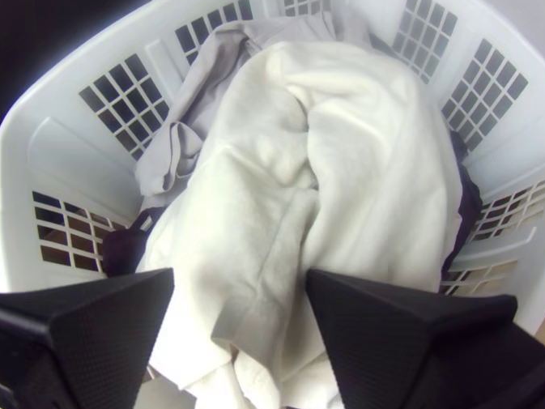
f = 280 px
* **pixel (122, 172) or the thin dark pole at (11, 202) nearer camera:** no thin dark pole in view
* **measured depth of pixel (420, 123):** 5 in
* **bunched white cloth (x, y):** (372, 192)
